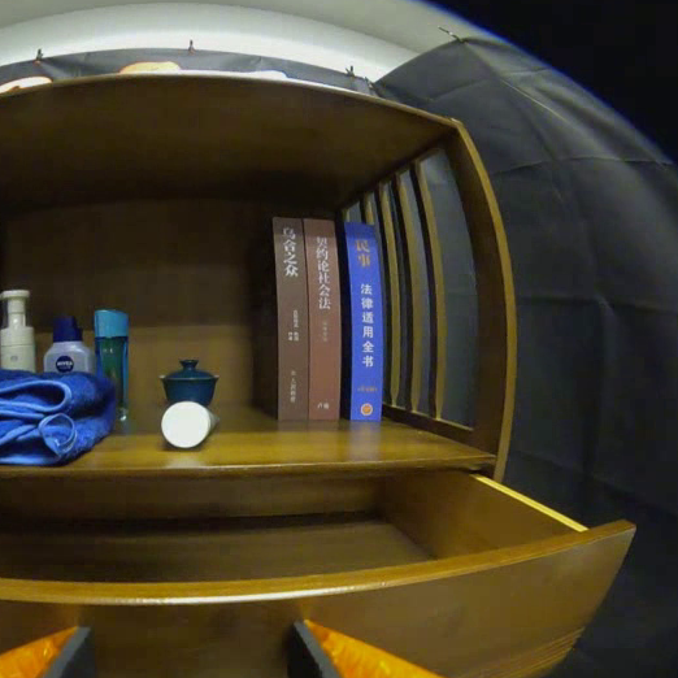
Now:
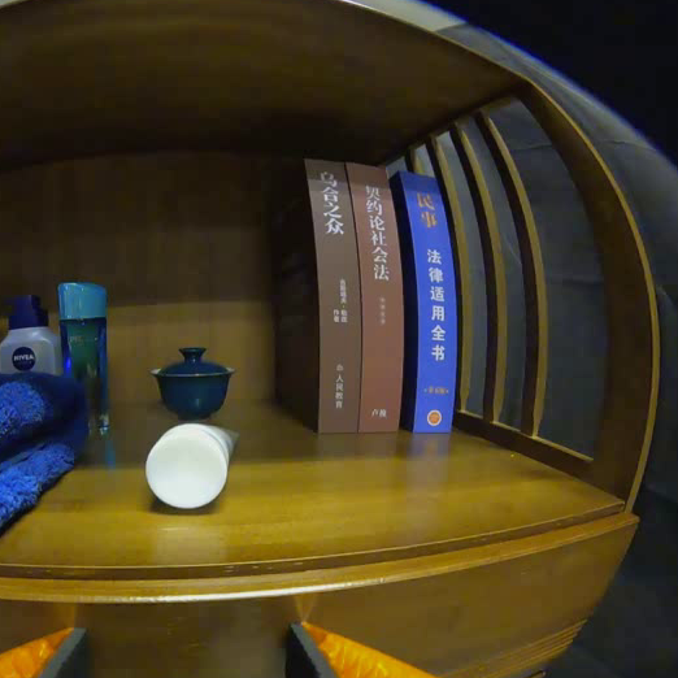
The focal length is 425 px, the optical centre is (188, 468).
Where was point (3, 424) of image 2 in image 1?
[77, 397]
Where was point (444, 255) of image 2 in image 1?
[375, 285]
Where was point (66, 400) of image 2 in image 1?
[105, 391]
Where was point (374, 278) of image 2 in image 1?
[319, 308]
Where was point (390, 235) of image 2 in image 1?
[332, 275]
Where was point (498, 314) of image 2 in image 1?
[414, 330]
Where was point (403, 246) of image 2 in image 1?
[342, 282]
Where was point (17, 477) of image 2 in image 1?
[83, 429]
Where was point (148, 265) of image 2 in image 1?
[156, 295]
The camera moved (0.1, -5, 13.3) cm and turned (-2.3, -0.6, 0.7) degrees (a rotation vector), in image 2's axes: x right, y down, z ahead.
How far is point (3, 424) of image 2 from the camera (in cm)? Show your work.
Same point in image 1: (77, 397)
Lens distortion: too large to triangulate
Depth by eye ≈ 17.7 cm
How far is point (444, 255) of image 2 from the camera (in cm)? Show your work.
Same point in image 1: (375, 285)
Lens distortion: too large to triangulate
Depth by eye ≈ 26.0 cm
